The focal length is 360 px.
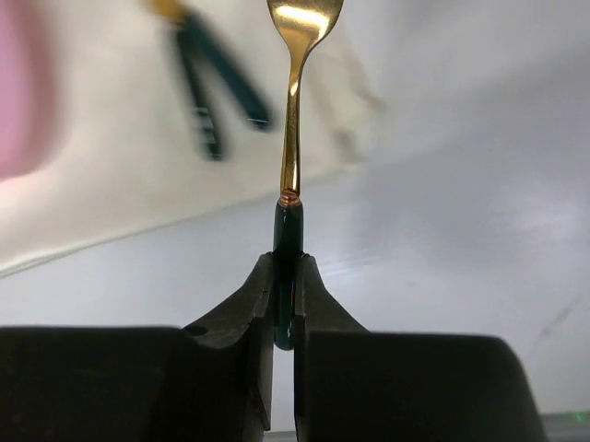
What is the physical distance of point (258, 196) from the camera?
239mm

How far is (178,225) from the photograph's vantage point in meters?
0.276

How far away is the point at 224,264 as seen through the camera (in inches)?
10.87

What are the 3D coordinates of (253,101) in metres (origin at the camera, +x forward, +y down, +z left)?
(0.218, -0.070, 0.030)

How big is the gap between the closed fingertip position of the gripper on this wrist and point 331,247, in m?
0.100

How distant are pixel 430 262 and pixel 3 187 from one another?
35.4 cm

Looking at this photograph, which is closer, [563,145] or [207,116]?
[563,145]

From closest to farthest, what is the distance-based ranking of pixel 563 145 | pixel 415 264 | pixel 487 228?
1. pixel 563 145
2. pixel 487 228
3. pixel 415 264

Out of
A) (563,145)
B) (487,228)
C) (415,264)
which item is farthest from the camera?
(415,264)

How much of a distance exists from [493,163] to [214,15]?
0.595 ft

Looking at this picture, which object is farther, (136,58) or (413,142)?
(136,58)

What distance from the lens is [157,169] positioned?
0.256m

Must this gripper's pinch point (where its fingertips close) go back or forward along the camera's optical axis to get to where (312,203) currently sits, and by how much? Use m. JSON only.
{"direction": "forward", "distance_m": 0.089}

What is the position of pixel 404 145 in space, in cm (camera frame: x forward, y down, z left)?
(20.9, -4.3, -5.8)

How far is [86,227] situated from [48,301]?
0.117 metres

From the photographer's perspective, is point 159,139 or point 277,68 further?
point 159,139

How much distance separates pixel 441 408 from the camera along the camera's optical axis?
1.15 inches

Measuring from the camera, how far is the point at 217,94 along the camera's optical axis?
0.225 m

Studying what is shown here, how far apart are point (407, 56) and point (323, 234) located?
11.8 centimetres

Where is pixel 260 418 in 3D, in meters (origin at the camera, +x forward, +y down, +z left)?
(0.073, 0.041, 0.009)

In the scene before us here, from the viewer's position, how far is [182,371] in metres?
0.037

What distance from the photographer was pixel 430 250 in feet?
0.745

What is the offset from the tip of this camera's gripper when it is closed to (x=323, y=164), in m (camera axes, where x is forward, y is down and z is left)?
(0.076, -0.053, -0.018)

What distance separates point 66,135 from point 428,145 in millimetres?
260

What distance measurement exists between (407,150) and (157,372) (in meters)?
0.200

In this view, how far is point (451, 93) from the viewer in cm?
19.3

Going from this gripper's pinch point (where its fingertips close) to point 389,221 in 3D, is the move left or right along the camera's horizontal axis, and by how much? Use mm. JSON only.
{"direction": "right", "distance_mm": 60}
